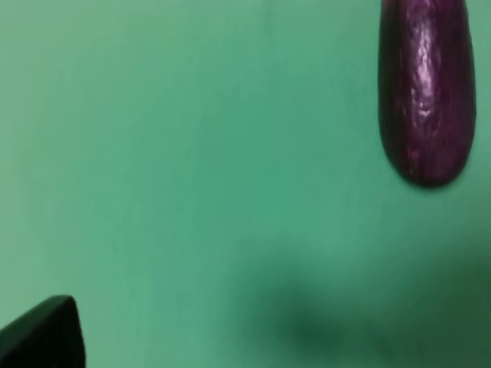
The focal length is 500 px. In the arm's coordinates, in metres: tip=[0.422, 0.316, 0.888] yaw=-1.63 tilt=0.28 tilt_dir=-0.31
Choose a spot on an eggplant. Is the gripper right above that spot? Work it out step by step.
Eggplant: at (427, 85)
Where the gripper would land: (256, 221)
Offset right in the picture ≈ 0.081 m
Offset up in the picture ≈ 0.070 m
Picture right, in the arm's axes = (cos(yaw), sin(yaw)) = (cos(-1.63), sin(-1.63)) = (-0.059, -0.998)
Picture up, in the arm's axes = (-sin(yaw), cos(yaw)) = (0.998, -0.059)
Move = offset right × picture right + offset up × picture up = 0.081 × (-0.059, -0.998) + 0.070 × (0.998, -0.059) = (0.065, -0.085) m
New position = tip + move = (0.422, 0.316) + (0.065, -0.085) = (0.487, 0.231) m
Distance to move = √(0.065² + (-0.085)²) = 0.107 m
Lined up (within 0.02 m)? 0.107 ≥ 0.02, so no
